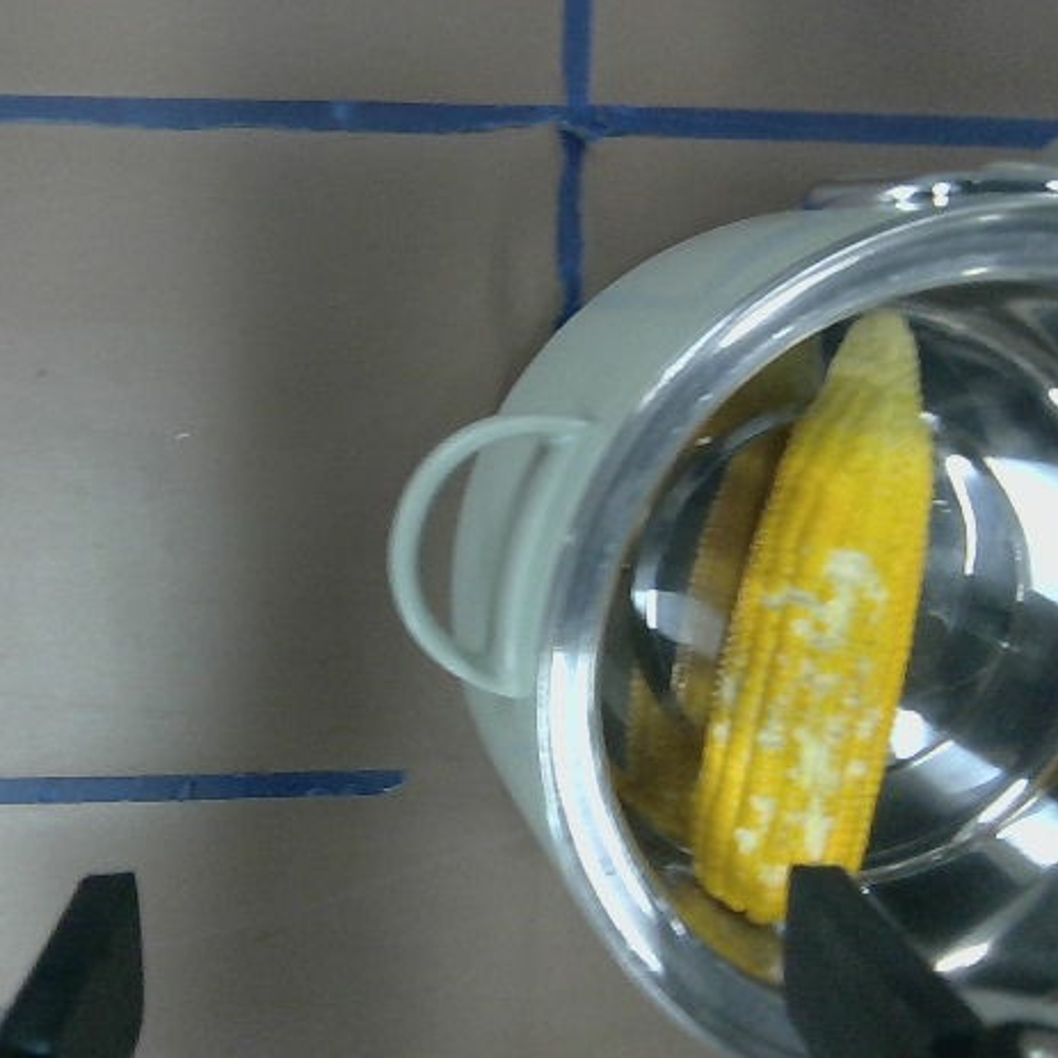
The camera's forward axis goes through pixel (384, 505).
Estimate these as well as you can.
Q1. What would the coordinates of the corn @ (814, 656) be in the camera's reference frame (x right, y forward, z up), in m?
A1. [0.123, 0.305, -0.043]

